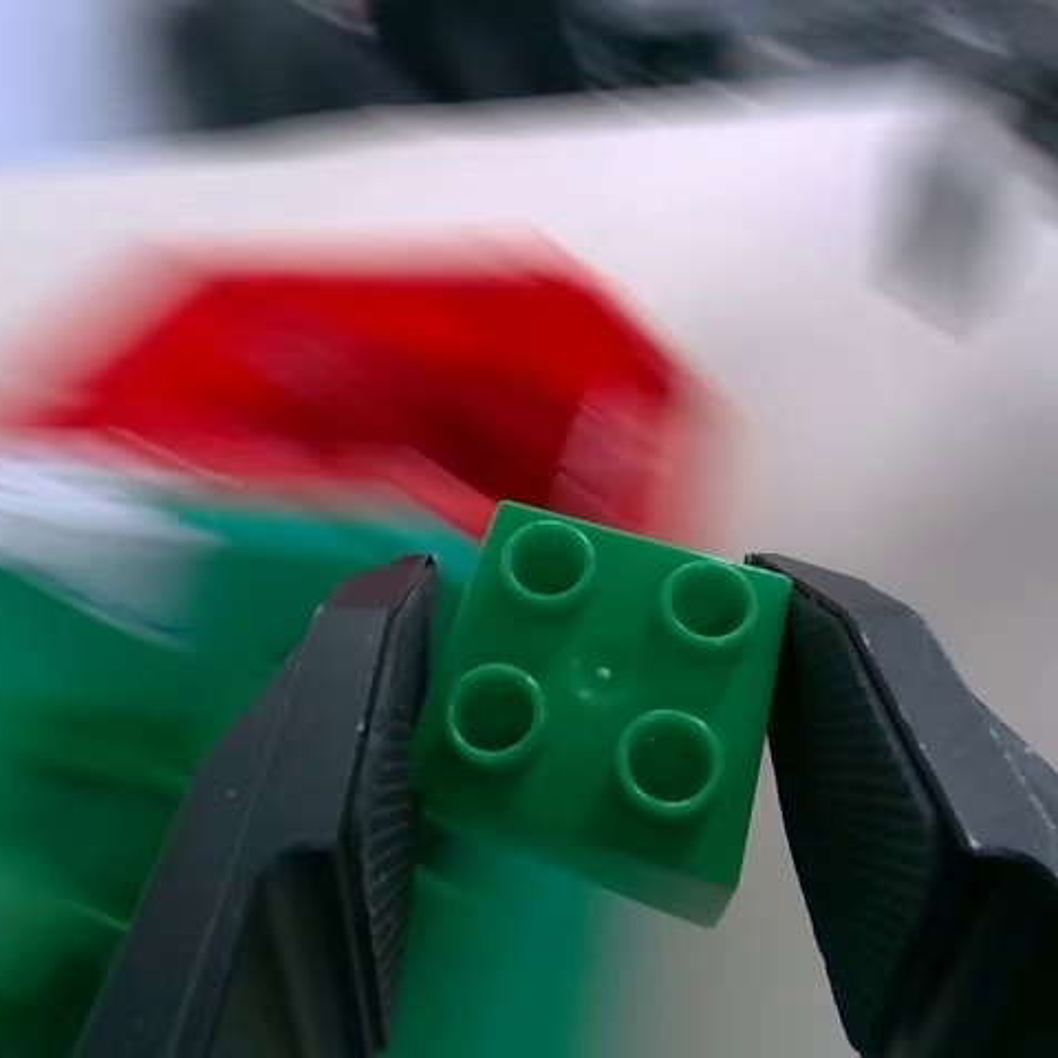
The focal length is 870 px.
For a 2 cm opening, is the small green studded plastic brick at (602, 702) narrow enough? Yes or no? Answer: no
